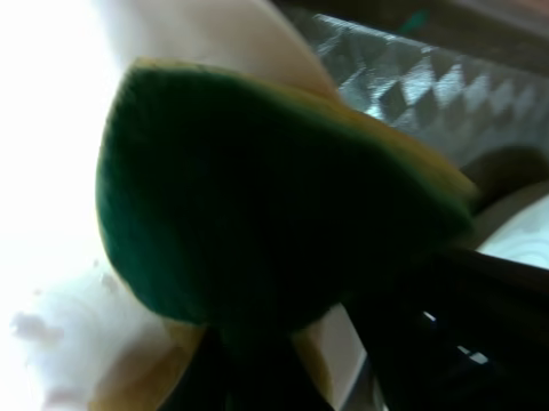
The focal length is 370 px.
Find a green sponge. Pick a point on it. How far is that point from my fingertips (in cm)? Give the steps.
Where the fingertips would meet: at (243, 337), depth: about 9.5 cm
Green sponge: at (271, 206), depth: about 8.2 cm
Forward = object depth - fingertip depth = 8.2 - 9.5 = -1.3 cm
Right of the fingertips: about 0.6 cm
Down from the fingertips: about -3.4 cm
Distance = sqrt(forward^2 + right^2 + down^2) = sqrt((-1.3)^2 + 0.6^2 + (-3.4)^2) = 3.7 cm
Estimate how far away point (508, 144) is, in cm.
16.8
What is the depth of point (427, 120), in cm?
13.7
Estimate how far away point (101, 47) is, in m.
0.075
